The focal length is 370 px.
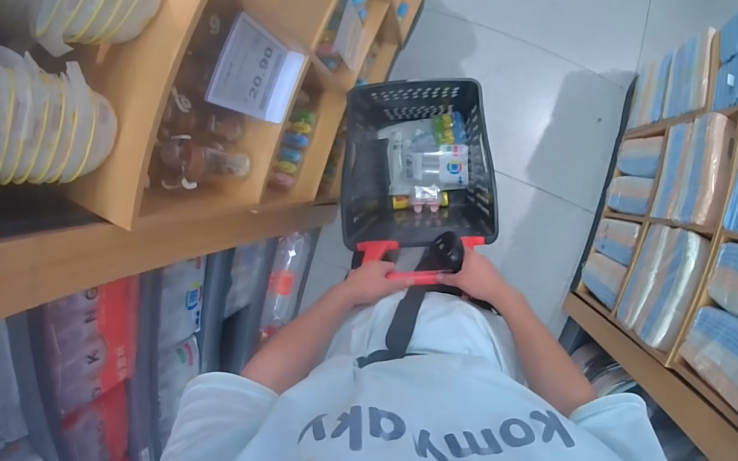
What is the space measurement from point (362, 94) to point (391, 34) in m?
0.51

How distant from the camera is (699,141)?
703 mm

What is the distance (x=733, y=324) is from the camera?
18.00 inches

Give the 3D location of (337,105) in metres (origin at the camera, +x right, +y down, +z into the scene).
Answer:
(-0.100, -0.378, 1.086)

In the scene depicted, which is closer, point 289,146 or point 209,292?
point 209,292

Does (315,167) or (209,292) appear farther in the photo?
(315,167)

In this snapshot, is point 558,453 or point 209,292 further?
point 209,292

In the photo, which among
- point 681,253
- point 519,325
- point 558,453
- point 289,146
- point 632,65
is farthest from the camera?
point 632,65

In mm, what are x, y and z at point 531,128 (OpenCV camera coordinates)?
(660, -438, 1409)

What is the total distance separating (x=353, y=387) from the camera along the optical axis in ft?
1.18

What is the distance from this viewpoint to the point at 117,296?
595mm

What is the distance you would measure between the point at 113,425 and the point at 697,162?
1.67 m

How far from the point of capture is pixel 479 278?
24.22 inches

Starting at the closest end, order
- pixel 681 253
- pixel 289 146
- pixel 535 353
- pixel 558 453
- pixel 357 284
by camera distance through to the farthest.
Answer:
pixel 558 453, pixel 535 353, pixel 357 284, pixel 681 253, pixel 289 146

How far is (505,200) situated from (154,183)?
4.192ft

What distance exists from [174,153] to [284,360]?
0.37 meters

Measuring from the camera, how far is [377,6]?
1.02 m

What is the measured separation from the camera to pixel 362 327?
1.735 feet

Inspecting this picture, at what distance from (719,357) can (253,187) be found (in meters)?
1.04

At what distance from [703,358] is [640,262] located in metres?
0.46

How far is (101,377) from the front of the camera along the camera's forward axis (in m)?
0.56

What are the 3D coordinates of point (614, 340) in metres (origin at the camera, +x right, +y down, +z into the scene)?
(0.747, 0.324, 0.923)

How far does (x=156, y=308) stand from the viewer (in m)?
0.69
